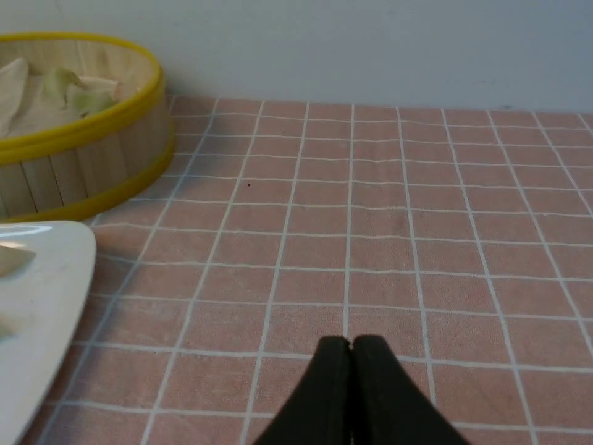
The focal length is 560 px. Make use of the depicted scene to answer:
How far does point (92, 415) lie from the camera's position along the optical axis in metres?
0.287

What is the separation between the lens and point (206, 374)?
30.7cm

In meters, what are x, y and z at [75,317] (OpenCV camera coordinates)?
(-0.122, 0.053, 0.320)

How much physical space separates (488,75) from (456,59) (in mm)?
38

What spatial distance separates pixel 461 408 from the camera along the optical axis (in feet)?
0.927

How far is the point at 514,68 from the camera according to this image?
567mm

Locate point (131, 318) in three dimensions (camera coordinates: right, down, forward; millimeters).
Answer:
(-99, 58, 344)

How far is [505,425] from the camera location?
273 millimetres

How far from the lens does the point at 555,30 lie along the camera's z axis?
54.0 centimetres

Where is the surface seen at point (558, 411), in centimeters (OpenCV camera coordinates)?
(13.4, 9.7, 27.9)

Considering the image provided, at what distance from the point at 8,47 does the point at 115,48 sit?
0.105 metres

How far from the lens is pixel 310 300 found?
1.162 feet

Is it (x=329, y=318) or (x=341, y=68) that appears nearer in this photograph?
(x=329, y=318)

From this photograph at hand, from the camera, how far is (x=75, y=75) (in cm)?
56.7

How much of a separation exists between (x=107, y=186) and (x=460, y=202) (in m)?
0.276

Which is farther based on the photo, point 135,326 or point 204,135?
point 204,135

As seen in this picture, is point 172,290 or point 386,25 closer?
point 172,290

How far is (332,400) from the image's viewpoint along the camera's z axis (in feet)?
0.286

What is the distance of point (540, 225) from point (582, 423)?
18.1 centimetres

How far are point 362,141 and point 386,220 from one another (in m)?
0.139

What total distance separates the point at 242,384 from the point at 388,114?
37.8cm
